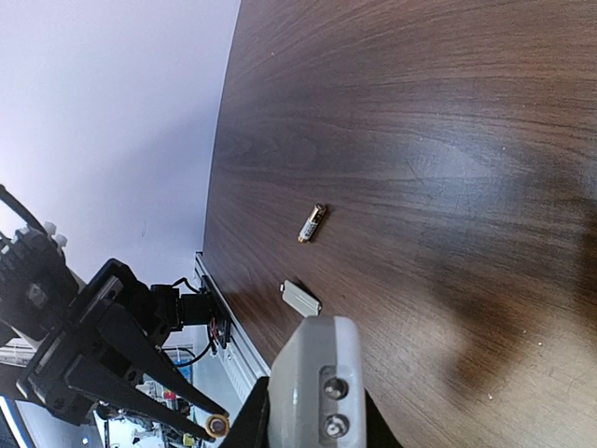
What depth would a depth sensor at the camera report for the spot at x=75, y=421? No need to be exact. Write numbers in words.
One hundred twenty-six millimetres.

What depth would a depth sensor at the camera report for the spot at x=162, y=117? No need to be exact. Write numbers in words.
Six hundred forty-eight millimetres.

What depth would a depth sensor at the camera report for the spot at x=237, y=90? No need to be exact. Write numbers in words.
Five hundred forty-seven millimetres.

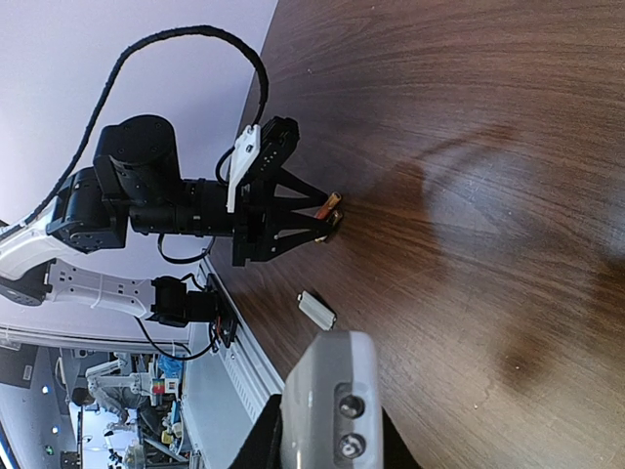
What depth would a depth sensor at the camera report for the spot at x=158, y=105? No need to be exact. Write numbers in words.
Six hundred forty-three millimetres.

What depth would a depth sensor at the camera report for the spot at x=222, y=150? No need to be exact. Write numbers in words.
Seven hundred forty-two millimetres.

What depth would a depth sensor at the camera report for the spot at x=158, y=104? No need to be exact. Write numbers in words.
Six hundred forty-two millimetres.

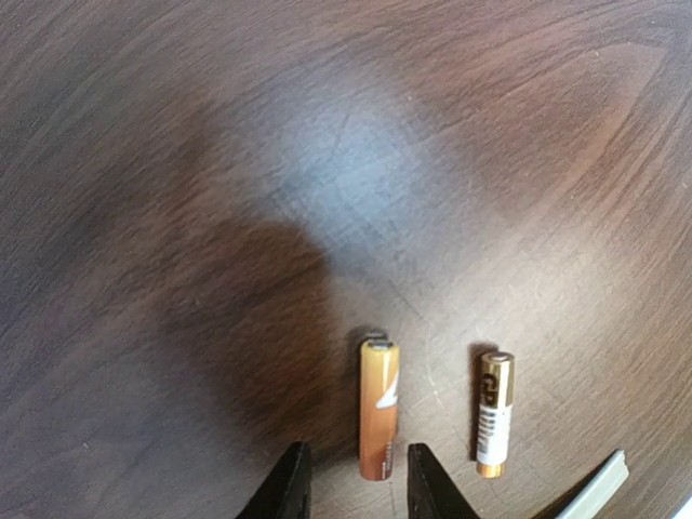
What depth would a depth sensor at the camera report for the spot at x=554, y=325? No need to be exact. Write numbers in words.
One hundred nine millimetres.

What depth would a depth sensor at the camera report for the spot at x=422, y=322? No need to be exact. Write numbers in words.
One hundred three millimetres.

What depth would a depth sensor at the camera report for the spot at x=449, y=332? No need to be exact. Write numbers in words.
One hundred five millimetres.

